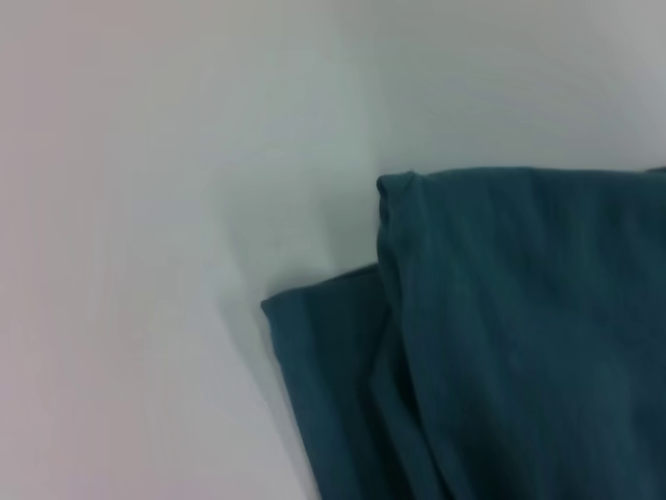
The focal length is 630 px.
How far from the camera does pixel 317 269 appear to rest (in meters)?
0.22

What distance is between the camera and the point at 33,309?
200 millimetres

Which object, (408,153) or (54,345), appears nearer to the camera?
(54,345)

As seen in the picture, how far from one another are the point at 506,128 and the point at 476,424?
0.12 metres

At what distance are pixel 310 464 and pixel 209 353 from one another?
1.85 inches

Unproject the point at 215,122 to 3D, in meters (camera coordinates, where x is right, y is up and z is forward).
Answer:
(-0.041, 0.049, 0.236)

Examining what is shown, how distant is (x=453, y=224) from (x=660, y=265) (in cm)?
7.7

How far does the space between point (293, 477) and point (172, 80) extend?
0.487ft

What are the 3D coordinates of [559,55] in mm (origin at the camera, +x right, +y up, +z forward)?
(101, 86, 279)

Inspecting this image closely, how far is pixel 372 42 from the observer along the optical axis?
0.863 ft

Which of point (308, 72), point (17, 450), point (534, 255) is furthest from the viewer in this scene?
point (308, 72)

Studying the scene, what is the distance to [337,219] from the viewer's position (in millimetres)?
231

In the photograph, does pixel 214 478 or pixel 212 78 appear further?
pixel 212 78

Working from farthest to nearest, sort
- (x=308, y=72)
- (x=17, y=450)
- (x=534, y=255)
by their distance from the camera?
1. (x=308, y=72)
2. (x=534, y=255)
3. (x=17, y=450)

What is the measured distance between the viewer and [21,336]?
197 millimetres

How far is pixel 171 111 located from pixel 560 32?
174 mm

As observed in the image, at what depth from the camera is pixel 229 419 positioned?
7.83 inches

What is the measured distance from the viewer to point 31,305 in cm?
20.1

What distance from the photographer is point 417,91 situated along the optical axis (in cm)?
25.8

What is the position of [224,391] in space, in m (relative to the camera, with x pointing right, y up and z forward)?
(-0.032, -0.044, 0.202)

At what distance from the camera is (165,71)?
24.0 centimetres

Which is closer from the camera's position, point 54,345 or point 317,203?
point 54,345
